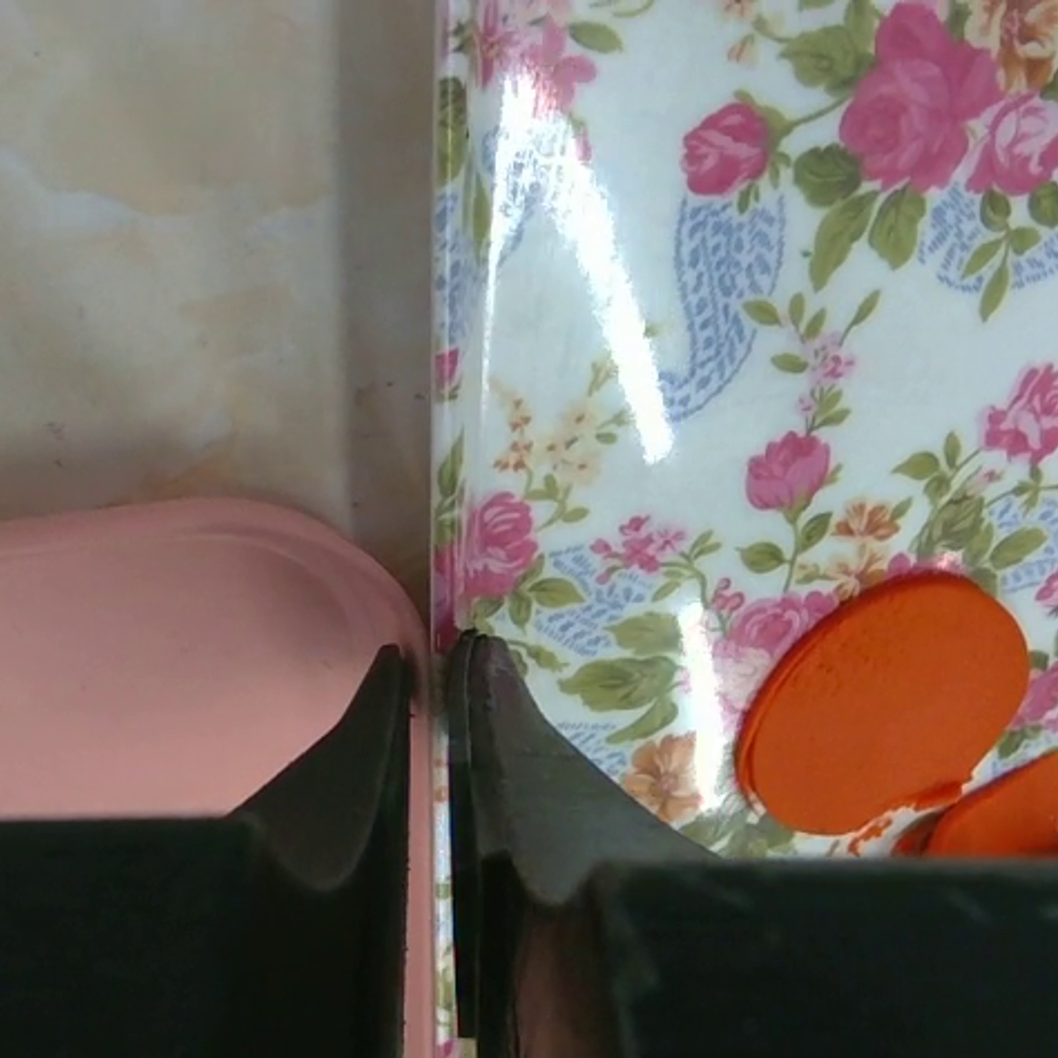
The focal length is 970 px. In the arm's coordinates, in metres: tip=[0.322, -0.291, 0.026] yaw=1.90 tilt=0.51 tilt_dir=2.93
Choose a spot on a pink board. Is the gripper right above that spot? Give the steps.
Pink board: at (90, 664)
Where the gripper would land: (436, 646)
Gap right in the picture ≈ -0.052 m
Gap up in the picture ≈ 0.002 m
Picture right, in the arm's axes = (cos(yaw), sin(yaw)) = (cos(1.90), sin(1.90)) = (-0.323, 0.946)
Picture up, in the arm's axes = (-sin(yaw), cos(yaw)) = (-0.946, -0.323)
Move = gap right × picture right + gap up × picture up = -0.052 × (-0.323, 0.946) + 0.002 × (-0.946, -0.323) = (0.015, -0.050) m
Goal = tip + move = (0.322, -0.291) + (0.015, -0.050) = (0.337, -0.341) m
Length of the move = √(0.015² + (-0.050)²) = 0.052 m
Lined up (within 0.02 m)? 0.052 ≥ 0.02, so no
